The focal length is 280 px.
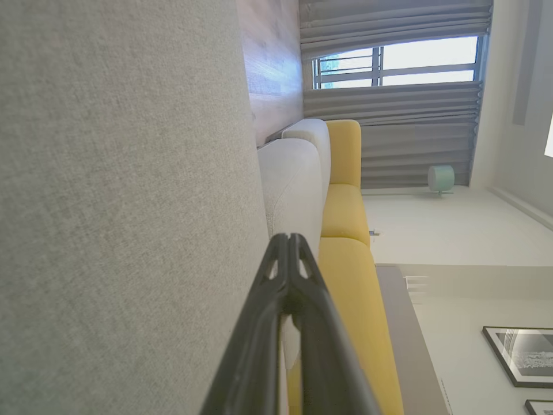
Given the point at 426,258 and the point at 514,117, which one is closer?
the point at 426,258

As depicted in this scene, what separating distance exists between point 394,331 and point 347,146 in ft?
6.009

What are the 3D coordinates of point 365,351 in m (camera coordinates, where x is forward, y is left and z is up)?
(0.917, -0.300, -0.488)

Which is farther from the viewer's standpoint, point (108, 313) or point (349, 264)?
point (349, 264)

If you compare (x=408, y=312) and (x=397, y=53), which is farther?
(x=397, y=53)

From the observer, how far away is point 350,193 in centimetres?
251.9

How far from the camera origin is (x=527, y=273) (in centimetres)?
178.1

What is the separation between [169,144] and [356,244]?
63.42 inches

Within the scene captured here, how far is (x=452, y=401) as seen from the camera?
126.3cm

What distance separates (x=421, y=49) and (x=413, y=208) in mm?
1891

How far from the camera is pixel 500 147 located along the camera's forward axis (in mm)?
3161

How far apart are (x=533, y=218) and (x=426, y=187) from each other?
1240 mm

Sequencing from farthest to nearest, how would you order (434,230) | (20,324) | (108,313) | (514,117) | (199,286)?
(514,117) → (434,230) → (199,286) → (108,313) → (20,324)

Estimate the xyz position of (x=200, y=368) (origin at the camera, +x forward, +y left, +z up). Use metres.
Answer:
(0.201, 0.056, -0.117)

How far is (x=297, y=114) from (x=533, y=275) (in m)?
2.418

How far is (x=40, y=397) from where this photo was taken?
0.101 meters

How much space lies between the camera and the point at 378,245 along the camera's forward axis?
2.244m

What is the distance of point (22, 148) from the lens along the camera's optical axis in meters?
0.100

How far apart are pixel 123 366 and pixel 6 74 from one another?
0.435 feet

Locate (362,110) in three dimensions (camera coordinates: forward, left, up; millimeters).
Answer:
(3415, -1033, 1166)

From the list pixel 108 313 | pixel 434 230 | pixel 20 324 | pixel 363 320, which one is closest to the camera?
pixel 20 324

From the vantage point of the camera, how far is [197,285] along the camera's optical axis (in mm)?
203

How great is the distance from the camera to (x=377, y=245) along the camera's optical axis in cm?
224.6
